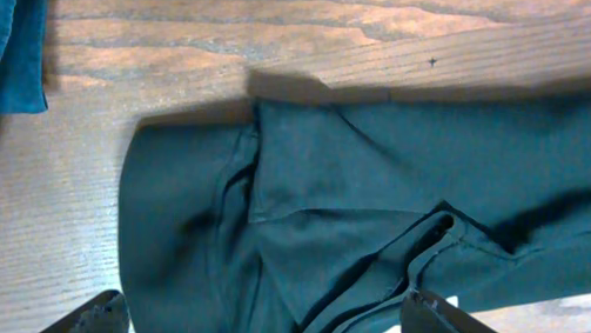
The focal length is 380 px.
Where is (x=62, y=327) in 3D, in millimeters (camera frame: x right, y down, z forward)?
(-44, 30, 68)

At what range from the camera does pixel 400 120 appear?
25.7cm

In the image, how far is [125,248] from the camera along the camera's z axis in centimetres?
23.5

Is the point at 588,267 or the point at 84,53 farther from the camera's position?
the point at 588,267

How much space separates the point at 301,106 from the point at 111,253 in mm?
155

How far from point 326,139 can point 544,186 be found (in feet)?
0.56

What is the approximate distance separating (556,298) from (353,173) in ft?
0.69

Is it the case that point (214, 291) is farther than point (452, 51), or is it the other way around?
point (452, 51)

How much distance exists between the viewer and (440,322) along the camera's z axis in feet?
0.26

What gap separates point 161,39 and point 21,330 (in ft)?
0.69

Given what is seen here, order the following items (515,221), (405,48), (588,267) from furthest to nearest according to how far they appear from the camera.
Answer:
(588,267) → (515,221) → (405,48)

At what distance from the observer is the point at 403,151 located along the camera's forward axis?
0.853 feet

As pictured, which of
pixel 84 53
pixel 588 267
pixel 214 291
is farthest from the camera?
pixel 588 267

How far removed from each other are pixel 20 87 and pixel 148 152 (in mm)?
75

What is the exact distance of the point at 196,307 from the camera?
243 mm

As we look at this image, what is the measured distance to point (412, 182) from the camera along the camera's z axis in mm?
264

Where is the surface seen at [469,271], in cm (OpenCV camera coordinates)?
(12.7, 7.7, 28.8)

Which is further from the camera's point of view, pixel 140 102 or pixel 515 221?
pixel 515 221

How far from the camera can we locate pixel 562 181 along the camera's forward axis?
0.29 metres

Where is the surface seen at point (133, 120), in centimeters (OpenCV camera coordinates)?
(-10.1, -2.9, 23.1)

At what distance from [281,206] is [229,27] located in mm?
116

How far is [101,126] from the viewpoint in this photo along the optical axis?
0.745ft

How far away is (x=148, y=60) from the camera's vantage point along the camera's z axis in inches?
8.98
